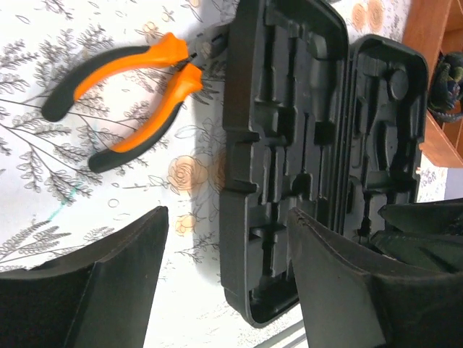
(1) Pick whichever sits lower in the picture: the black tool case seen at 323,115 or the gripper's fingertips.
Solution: The gripper's fingertips.
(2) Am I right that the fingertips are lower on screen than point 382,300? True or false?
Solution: False.
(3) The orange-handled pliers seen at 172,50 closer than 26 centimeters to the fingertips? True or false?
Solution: True.
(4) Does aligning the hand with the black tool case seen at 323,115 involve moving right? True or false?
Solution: True.
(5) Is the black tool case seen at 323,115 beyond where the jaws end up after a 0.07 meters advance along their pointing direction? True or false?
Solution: True.
